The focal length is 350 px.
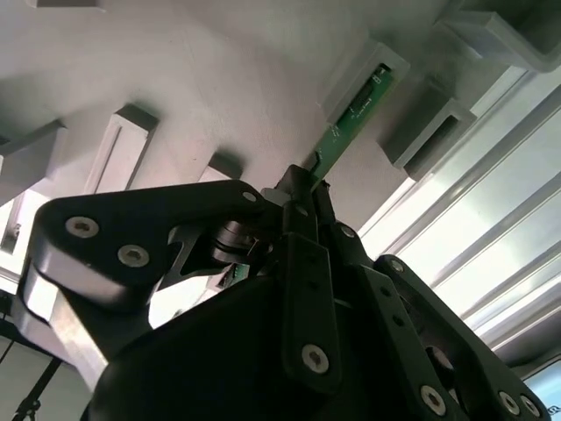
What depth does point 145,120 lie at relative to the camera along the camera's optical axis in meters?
0.161

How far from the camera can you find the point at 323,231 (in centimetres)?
13.0

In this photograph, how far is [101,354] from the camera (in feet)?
0.205

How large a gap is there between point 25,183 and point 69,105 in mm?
43

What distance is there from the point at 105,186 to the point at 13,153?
4.2 centimetres

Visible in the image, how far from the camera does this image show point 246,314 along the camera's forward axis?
0.253ft

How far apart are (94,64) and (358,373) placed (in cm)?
16.1

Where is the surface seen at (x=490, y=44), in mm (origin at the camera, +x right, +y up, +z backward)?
(74, 57, -120)

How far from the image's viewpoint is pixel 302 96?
15.7cm

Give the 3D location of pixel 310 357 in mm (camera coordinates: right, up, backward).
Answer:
(6, -28, -65)

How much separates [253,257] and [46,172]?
135mm

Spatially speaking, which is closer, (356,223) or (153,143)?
(153,143)

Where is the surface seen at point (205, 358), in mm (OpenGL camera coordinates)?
(-14, -28, -64)

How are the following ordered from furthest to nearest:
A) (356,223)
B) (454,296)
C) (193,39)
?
1. (454,296)
2. (356,223)
3. (193,39)

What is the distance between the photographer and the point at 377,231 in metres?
0.203

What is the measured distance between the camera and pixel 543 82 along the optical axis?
0.513ft

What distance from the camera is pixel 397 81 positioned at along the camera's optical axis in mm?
130

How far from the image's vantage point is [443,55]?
0.479 feet

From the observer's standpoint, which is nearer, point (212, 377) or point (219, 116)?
point (212, 377)

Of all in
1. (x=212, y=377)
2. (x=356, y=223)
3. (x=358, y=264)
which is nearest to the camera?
(x=212, y=377)

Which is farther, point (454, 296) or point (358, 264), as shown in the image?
point (454, 296)

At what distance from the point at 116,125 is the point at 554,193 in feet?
0.744
